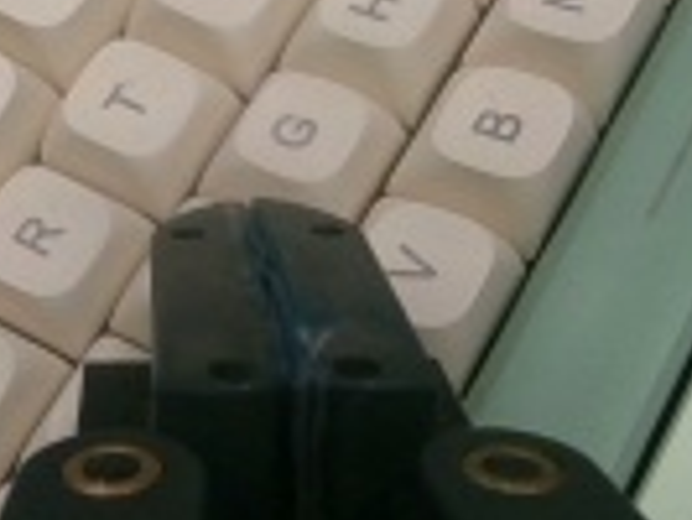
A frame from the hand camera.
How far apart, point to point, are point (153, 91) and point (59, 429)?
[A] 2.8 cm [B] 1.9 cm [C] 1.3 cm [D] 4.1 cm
[D]
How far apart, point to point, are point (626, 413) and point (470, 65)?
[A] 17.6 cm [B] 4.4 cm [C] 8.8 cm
[B]
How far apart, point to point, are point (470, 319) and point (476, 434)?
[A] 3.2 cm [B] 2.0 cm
[A]
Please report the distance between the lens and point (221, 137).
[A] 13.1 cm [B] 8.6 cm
[A]
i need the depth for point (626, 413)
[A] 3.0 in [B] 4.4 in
[B]
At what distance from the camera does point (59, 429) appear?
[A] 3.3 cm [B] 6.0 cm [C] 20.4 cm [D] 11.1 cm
[D]
